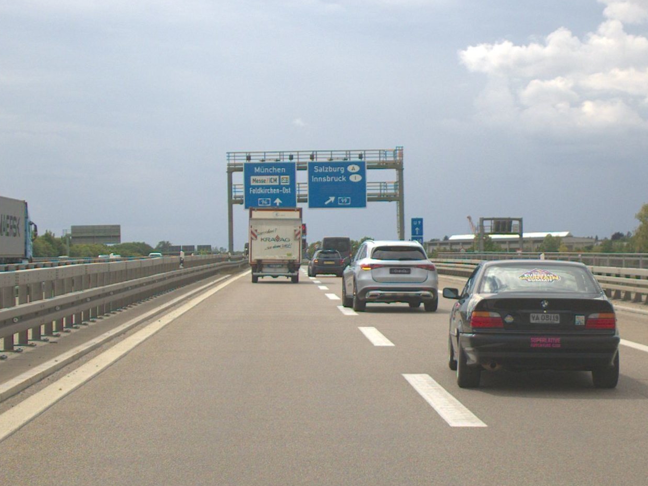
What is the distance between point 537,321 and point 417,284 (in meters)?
21.9

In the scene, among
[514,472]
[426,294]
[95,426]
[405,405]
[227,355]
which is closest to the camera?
[514,472]

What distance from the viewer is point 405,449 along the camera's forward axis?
13.2 metres

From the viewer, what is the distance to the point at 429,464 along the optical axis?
12.3m

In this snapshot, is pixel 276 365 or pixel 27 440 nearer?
pixel 27 440

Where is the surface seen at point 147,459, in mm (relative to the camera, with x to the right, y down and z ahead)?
(-1228, 1500, 12436)

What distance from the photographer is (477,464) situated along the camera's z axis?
12.3 metres

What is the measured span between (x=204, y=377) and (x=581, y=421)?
19.5 ft

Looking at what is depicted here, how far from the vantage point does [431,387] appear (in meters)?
18.8

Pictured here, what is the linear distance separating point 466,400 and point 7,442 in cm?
532

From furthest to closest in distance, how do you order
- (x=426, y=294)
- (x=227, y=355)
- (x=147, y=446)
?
1. (x=426, y=294)
2. (x=227, y=355)
3. (x=147, y=446)

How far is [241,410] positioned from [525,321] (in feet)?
9.58

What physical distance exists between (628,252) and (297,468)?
41444 mm

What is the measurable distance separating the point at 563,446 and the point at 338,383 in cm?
614

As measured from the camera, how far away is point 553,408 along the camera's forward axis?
1647 centimetres

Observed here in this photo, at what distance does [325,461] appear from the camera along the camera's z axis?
12481 mm

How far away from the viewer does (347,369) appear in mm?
21132

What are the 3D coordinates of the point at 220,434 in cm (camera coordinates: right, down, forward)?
(-82, 151, 1416)

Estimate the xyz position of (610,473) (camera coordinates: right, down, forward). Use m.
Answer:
(1.90, 1.52, 11.89)

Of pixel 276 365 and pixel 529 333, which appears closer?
pixel 529 333

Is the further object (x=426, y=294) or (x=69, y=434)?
(x=426, y=294)

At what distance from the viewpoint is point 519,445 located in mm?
13358

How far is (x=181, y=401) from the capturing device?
55.7ft
